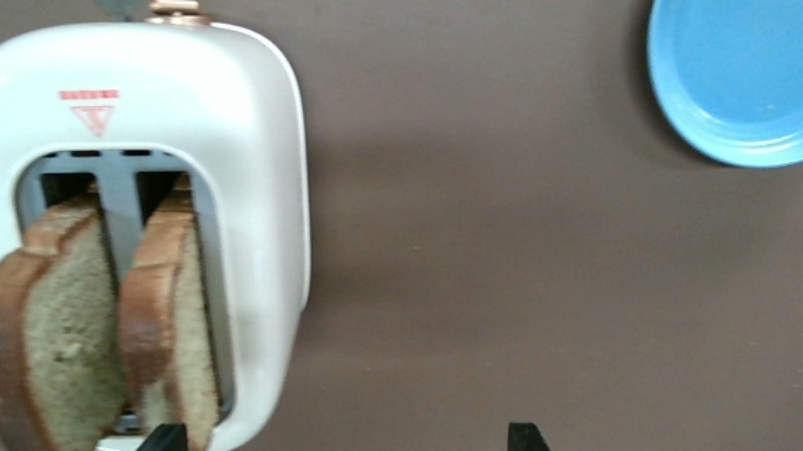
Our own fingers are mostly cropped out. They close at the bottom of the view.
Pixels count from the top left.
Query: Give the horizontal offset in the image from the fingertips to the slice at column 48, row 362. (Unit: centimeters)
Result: 12.3 left
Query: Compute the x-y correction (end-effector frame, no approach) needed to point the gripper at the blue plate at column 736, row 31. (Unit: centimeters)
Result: 26.1 right, 18.3 up
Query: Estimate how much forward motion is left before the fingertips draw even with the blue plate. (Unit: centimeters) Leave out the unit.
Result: 23.4
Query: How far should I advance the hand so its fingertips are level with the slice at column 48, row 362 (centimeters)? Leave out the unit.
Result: 5.0
